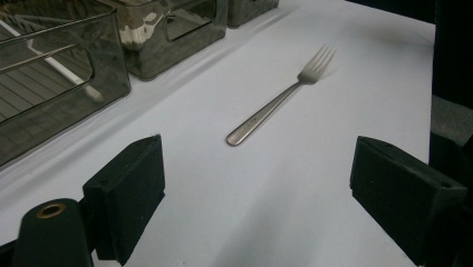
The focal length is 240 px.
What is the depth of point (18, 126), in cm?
16.1
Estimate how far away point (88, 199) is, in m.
0.066
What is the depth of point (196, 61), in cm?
28.9
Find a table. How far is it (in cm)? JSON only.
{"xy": [335, 111], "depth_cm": 25.2}
